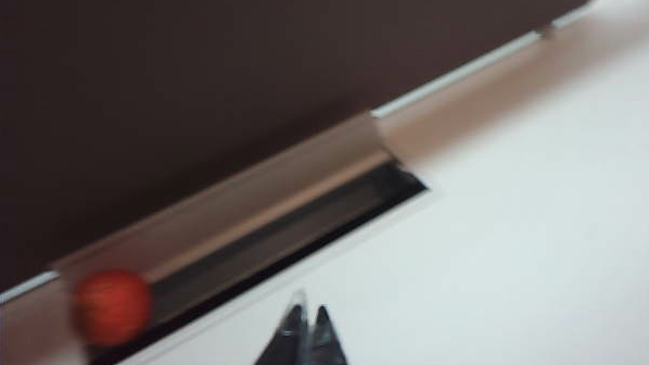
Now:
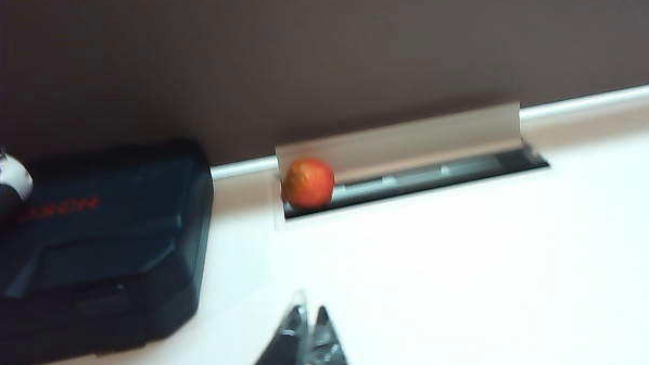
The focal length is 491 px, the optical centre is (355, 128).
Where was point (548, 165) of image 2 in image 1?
[427, 189]
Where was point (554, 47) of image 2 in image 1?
[400, 29]
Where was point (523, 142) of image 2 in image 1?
[390, 154]
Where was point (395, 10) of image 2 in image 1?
[171, 35]
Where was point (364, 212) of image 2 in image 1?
[201, 332]
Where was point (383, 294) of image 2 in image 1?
out of view
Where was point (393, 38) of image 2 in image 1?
[182, 73]
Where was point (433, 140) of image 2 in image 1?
[279, 184]
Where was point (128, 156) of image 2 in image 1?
out of view
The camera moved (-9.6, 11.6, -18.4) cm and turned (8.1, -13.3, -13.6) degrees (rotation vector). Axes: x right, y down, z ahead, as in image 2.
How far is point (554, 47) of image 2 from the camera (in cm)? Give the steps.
Match in image 1: (400, 29)
Lens distortion: small
Without the rotation = (400, 29) rotated by (-8.1, 13.3, 13.6) degrees = (532, 124)
Disparity in y = 124 − 47 = 77 px
Pixels from centre = 124 − 128 = -4 px
Depth = (focal length × move down − pixels from centre × move ahead) ÷ disparity = (491 × 11.6 − (-4) × (-18.4)) ÷ 77 = (5695.6 − 73.6) ÷ 77 = 5622 ÷ 77 = 73.0 cm
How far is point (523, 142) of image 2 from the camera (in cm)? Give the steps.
Match in image 1: (390, 154)
Lens distortion: small
Without the rotation = (390, 154) rotated by (-8.1, 13.3, 13.6) degrees = (493, 249)
Disparity in y = 249 − 142 = 107 px
Pixels from centre = 249 − 128 = 121 px
Depth = (focal length × move down − pixels from centre × move ahead) ÷ disparity = (491 × 11.6 − 121 × (-18.4)) ÷ 107 = (5695.6 − (-2226.4)) ÷ 107 = 7922 ÷ 107 = 74.0 cm
